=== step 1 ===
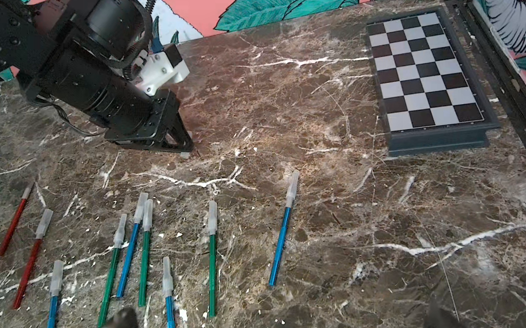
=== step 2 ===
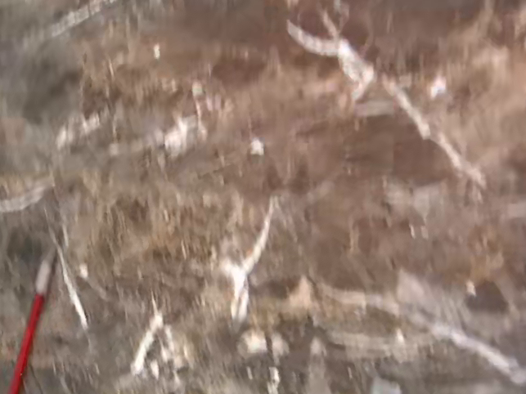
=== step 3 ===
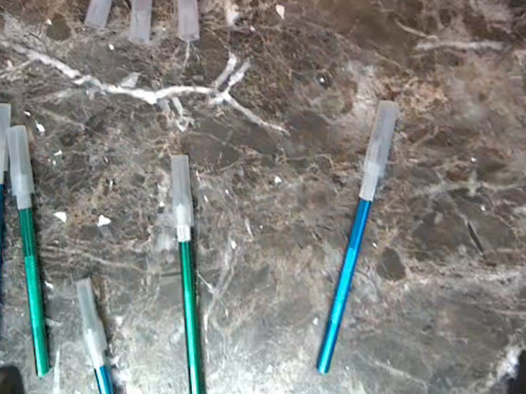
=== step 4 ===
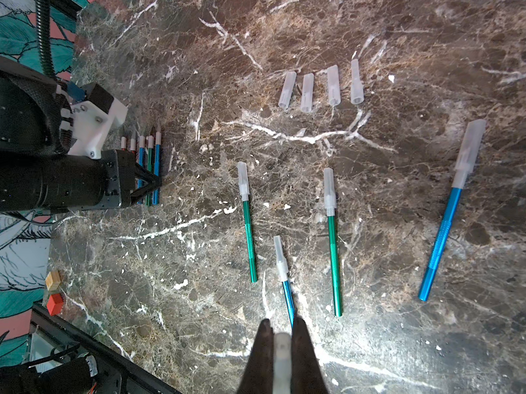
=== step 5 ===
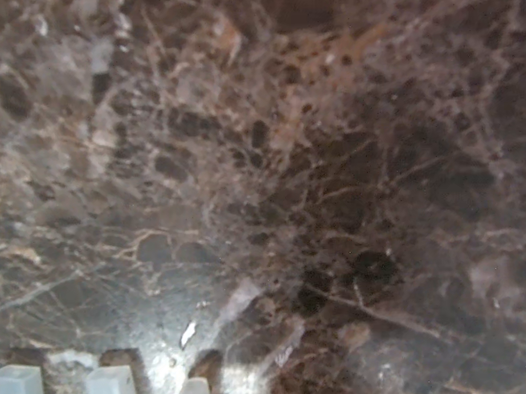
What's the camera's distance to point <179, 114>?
Depth: 84 millimetres.
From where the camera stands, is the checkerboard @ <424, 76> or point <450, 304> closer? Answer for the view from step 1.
Point <450, 304>, it seems.
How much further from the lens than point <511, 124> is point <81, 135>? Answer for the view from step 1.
I'd say 214 millimetres.
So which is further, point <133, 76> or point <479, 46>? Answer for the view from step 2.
It would be point <133, 76>.
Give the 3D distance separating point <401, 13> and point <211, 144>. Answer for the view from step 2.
Roughly 129 millimetres in a straight line.
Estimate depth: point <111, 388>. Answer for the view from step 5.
Point <111, 388> sits about 93 millimetres away.
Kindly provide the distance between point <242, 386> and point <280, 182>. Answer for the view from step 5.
Looks like 56 millimetres.
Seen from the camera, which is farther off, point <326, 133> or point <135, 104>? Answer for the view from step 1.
That's point <326, 133>.
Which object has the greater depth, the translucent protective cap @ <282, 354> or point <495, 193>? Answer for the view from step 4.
Probably point <495, 193>.
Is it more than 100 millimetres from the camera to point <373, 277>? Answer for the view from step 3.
yep
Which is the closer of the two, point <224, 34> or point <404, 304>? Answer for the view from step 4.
Point <404, 304> is in front.
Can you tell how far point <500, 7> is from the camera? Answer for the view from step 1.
Roughly 489 millimetres from the viewpoint.
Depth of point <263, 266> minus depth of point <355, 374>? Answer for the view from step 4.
Approximately 64 millimetres.
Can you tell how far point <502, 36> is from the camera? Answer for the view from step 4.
174 millimetres or so.
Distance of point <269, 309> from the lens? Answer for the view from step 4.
Roughly 259 millimetres from the viewpoint.
